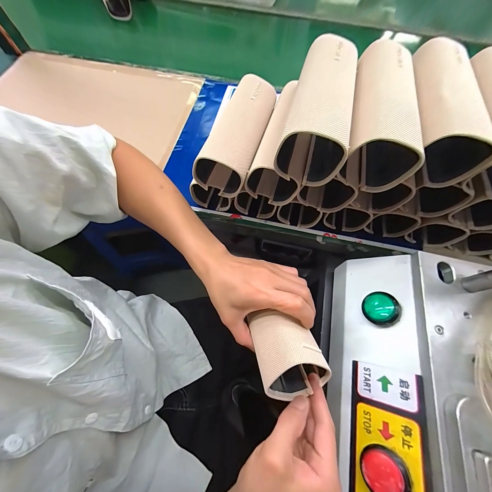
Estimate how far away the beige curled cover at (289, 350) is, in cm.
26.2
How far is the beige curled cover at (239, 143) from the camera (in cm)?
32.2
